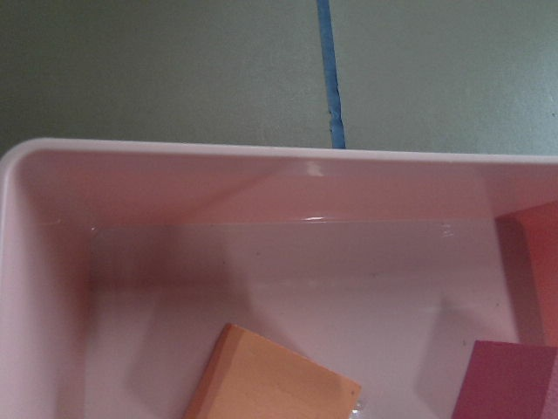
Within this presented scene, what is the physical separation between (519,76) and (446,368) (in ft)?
0.819

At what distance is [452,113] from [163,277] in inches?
9.65

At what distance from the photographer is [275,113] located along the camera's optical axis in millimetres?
276

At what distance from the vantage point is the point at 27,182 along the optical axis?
141 mm

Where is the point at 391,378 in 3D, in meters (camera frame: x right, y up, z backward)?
(0.070, -0.104, -0.253)

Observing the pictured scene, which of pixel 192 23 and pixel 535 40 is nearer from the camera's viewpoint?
pixel 192 23

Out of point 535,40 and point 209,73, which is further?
point 535,40

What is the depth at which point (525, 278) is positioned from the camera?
29.6cm

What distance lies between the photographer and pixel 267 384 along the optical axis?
0.175m

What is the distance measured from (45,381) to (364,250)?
188 millimetres

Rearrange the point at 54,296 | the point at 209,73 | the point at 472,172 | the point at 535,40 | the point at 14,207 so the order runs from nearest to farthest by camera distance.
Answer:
the point at 14,207 → the point at 54,296 → the point at 472,172 → the point at 209,73 → the point at 535,40

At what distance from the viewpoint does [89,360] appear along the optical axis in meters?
0.213

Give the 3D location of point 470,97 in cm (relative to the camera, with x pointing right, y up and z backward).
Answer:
(15.3, 9.1, -32.4)

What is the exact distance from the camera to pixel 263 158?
156mm

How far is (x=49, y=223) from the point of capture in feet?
0.542

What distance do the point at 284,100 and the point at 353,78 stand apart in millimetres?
58

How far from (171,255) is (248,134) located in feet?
0.302

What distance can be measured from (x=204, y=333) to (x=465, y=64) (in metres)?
0.288

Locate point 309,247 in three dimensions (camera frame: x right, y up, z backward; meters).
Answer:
(0.019, -0.023, -0.258)

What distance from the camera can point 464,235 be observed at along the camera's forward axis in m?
0.290

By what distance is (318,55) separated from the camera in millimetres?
295

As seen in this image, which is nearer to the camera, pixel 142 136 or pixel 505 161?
pixel 505 161

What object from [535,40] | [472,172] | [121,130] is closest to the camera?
[472,172]
